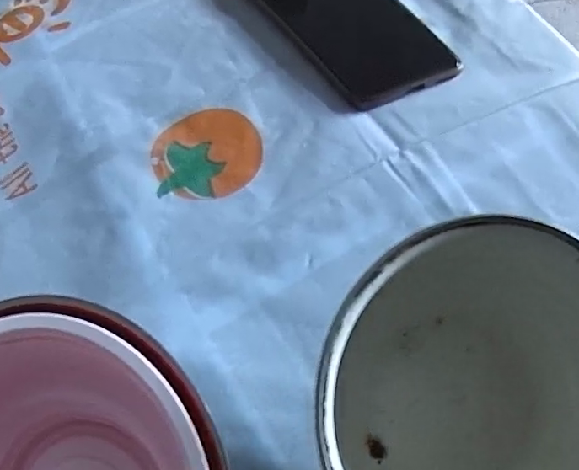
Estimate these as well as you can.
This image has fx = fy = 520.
The surface at (x=77, y=140) is at a depth of 24.8 cm.
With the surface at (x=400, y=388) set to zero depth, the surface at (x=333, y=214) sits at 7.0 cm.
Between the surface at (x=417, y=384) and the surface at (x=214, y=2), the one that comes first in depth is the surface at (x=417, y=384).
